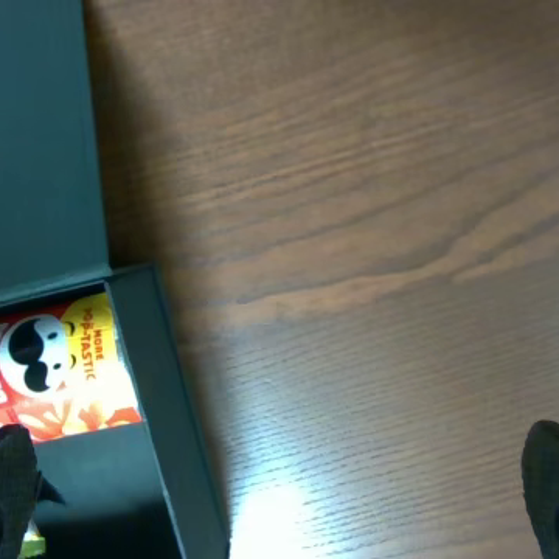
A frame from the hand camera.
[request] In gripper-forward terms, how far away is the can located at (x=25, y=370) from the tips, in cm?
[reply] 11.5 cm
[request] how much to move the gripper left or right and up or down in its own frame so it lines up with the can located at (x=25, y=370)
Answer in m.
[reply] left by 0.112 m / down by 0.061 m
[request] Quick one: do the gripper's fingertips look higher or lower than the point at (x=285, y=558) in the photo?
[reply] higher
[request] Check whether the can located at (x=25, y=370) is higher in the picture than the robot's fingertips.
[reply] yes
